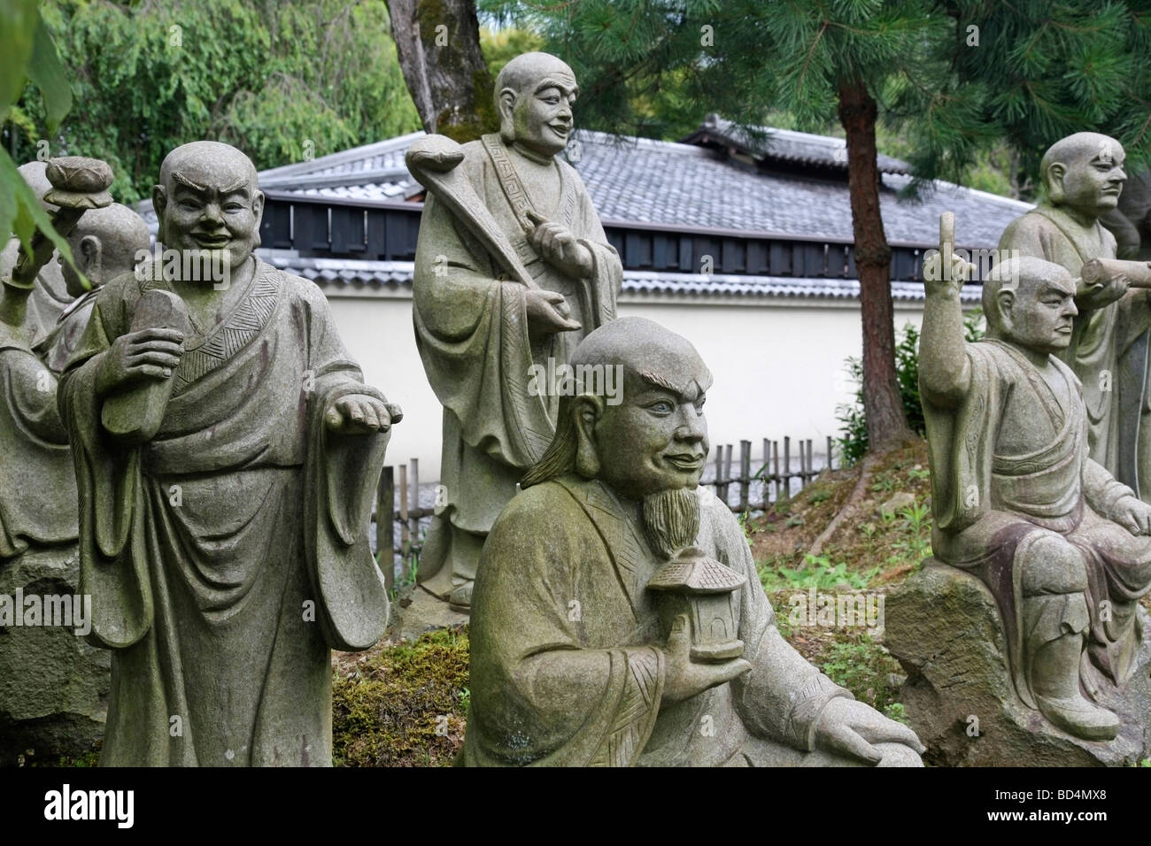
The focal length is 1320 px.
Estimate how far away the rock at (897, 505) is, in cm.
992.2
